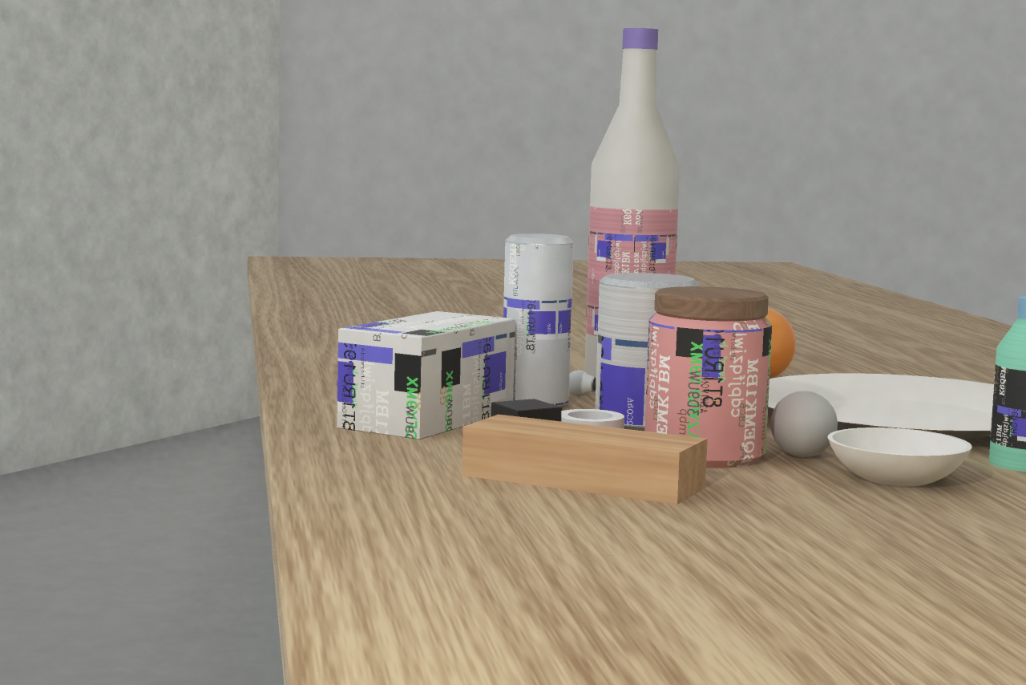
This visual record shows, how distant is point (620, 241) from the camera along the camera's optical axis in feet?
4.568

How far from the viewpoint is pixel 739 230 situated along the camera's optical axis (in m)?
4.232

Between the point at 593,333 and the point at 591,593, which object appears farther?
the point at 593,333

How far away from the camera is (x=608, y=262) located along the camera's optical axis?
1400 millimetres

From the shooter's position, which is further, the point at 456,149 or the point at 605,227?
the point at 456,149

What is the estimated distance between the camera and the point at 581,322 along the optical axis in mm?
1818

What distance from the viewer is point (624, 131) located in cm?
139.3

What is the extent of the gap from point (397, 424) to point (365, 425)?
27mm

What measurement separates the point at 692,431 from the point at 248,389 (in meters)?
3.961

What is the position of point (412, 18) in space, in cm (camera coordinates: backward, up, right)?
(-466.4, 91.6, -28.4)

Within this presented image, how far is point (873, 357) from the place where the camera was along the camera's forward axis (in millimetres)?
1615

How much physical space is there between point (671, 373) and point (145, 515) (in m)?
2.865

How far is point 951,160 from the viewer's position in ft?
12.918

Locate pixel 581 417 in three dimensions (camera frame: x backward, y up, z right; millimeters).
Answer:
(-1178, -53, 49)

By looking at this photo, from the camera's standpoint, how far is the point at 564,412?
1.169 meters

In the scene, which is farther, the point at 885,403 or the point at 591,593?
the point at 885,403

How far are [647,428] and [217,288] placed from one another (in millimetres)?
3783
